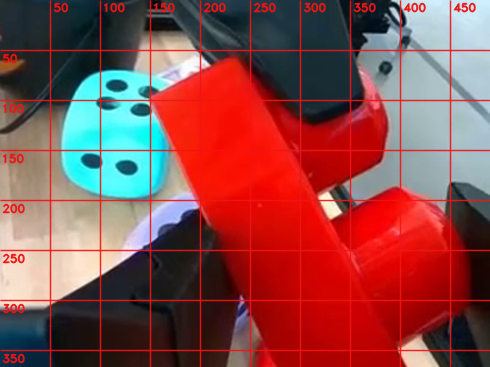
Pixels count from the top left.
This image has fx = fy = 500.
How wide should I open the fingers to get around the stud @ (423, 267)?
0.019 m

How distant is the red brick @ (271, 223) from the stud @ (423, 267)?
0.027 m

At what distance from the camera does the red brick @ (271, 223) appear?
0.082 m

